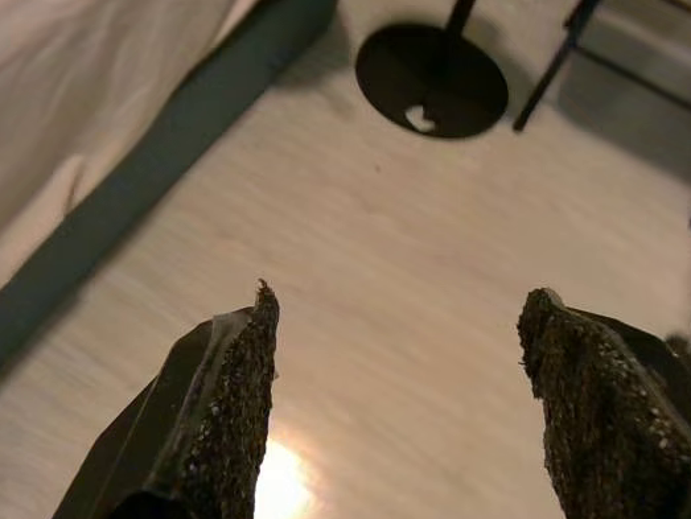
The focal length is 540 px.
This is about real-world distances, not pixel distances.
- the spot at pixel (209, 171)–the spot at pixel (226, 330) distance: 87 centimetres
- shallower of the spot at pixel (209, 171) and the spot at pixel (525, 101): The spot at pixel (209, 171)
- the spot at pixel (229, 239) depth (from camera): 86 centimetres
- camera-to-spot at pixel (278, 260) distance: 85 centimetres
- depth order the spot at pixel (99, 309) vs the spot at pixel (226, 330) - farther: The spot at pixel (99, 309)
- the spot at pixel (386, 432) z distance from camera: 76 centimetres
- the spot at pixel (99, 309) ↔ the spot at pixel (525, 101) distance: 90 centimetres
